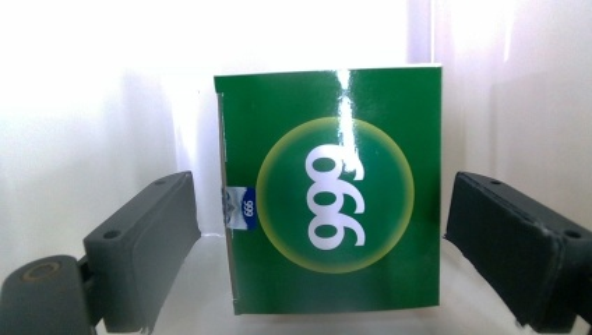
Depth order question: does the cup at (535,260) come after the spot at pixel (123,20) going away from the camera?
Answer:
no cup in this image
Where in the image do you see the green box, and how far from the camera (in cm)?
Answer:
(335,189), 9.0 centimeters
